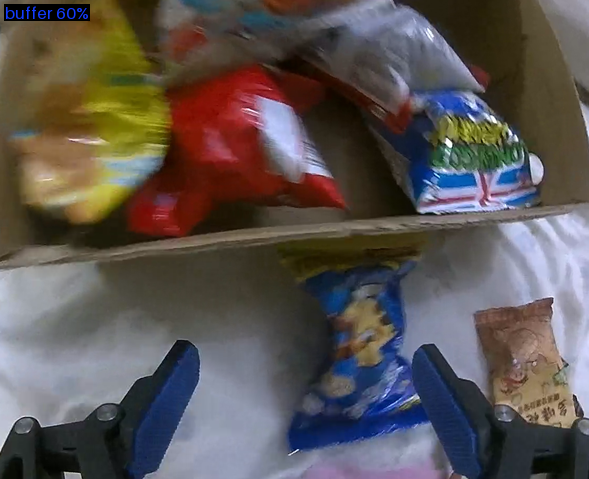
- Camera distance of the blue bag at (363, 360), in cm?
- Somewhere near 12.5 cm.
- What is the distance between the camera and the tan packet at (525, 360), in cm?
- 14.2 cm or so.
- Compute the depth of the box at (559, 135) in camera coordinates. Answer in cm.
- It's about 13.9 cm away.
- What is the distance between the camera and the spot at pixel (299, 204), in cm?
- Roughly 13.7 cm from the viewpoint.
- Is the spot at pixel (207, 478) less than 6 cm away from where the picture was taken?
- no
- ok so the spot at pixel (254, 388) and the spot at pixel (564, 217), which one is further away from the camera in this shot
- The spot at pixel (564, 217), I'd say.
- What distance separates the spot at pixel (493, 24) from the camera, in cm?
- The camera is 16.4 cm from the spot at pixel (493, 24).
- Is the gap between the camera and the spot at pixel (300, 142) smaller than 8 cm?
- no
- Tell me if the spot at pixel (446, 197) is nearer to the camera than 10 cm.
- no
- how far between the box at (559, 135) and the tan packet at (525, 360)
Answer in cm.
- 13.8 cm
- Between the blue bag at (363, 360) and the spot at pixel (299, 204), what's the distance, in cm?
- Close to 7.1 cm.
